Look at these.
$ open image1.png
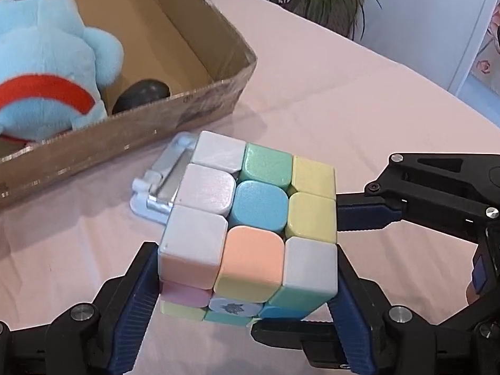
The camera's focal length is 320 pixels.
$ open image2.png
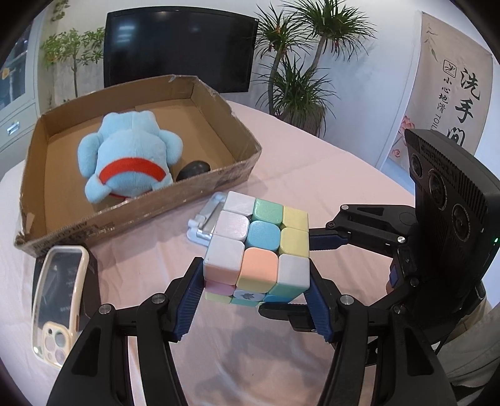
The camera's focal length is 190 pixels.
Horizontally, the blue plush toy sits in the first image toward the left.
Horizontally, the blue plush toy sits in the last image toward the left.
